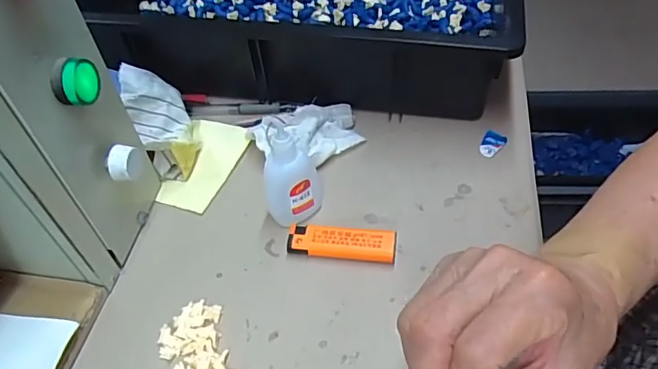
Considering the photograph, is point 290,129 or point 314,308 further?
point 290,129

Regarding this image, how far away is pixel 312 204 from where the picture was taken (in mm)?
397

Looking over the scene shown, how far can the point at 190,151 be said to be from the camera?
1.404ft

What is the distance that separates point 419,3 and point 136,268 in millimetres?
397

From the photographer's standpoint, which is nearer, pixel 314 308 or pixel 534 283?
pixel 534 283

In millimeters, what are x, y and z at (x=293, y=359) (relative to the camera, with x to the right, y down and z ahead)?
(-23, 115, 327)

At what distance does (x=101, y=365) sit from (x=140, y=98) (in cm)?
24.0

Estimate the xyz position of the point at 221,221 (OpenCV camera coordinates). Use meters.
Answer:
(-0.088, 0.030, 0.409)

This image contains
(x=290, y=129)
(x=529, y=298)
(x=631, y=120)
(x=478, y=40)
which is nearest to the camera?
(x=529, y=298)

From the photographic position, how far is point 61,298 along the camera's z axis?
353 millimetres

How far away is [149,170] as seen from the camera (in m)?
0.42

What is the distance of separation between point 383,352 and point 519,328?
0.469ft

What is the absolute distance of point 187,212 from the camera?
0.42 metres

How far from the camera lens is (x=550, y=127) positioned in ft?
3.52

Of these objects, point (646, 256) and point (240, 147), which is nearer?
point (646, 256)

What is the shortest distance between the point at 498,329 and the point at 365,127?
29.2 cm

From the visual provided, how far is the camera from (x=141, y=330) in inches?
13.62

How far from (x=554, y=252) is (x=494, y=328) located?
107mm

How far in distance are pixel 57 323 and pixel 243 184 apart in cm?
17.2

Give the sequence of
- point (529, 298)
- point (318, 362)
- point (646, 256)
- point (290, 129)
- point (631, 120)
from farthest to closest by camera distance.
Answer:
point (631, 120) → point (290, 129) → point (318, 362) → point (646, 256) → point (529, 298)

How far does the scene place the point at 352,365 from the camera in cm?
32.2

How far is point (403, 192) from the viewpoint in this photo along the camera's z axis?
41.5 cm

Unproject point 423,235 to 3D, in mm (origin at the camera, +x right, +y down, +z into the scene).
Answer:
(73, 39, 386)
